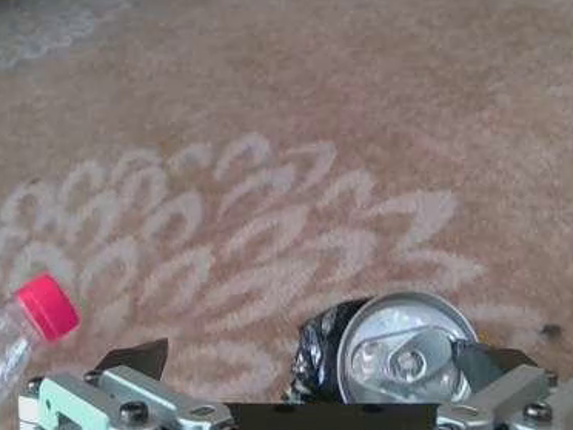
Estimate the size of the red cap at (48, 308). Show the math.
Actual span ≈ 3.1 cm
Endpoints: (29, 281), (67, 334)
Span in the image = √((67 − 29)² + (334 − 281)²) = 65 px
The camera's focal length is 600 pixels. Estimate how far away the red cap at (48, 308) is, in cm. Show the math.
Depth = focal length × actual span ÷ span in the image = 600 × 3.1 ÷ 65 = 28.6 cm
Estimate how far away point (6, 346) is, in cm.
28.6
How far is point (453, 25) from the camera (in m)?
0.514
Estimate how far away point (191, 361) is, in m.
0.292
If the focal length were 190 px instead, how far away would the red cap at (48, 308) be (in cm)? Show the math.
Depth = focal length × actual span ÷ span in the image = 190 × 3.1 ÷ 65 = 9.1 cm
